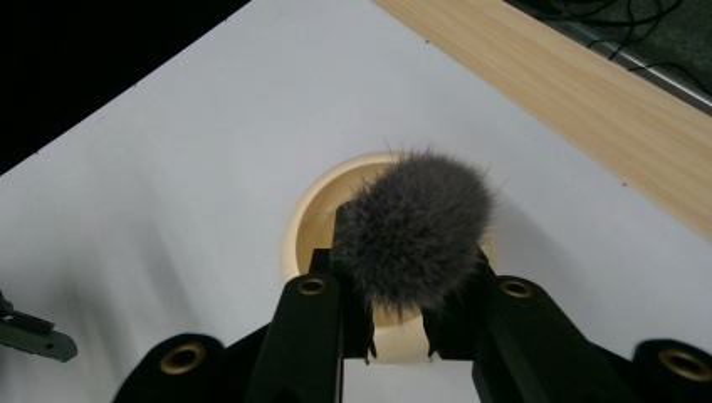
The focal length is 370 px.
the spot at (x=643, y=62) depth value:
110 centimetres
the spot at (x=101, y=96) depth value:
45 centimetres
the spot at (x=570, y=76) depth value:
32 centimetres
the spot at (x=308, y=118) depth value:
33 centimetres
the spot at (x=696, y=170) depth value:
26 centimetres
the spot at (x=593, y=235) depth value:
24 centimetres
